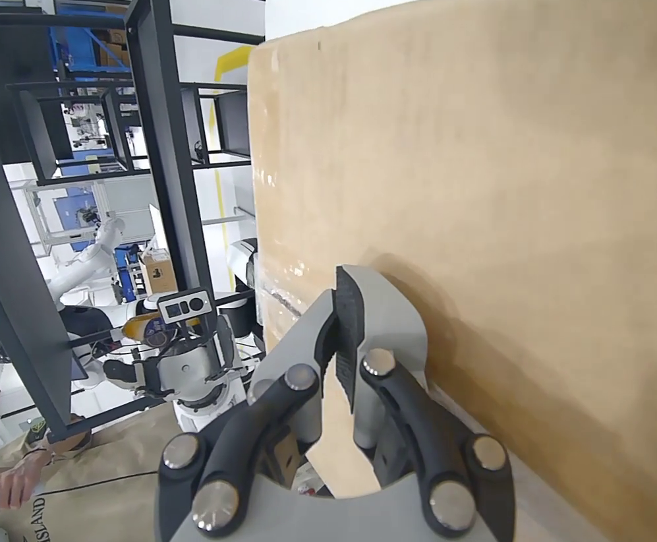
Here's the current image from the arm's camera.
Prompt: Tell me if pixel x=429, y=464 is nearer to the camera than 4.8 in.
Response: yes

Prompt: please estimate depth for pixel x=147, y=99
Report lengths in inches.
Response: 28.3 in

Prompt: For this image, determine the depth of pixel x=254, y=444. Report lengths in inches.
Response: 2.7 in

